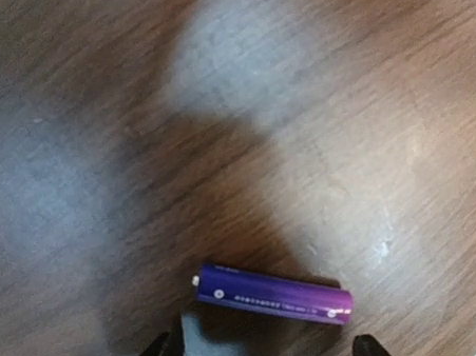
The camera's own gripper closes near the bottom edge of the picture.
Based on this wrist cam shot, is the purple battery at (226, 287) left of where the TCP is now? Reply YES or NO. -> YES.
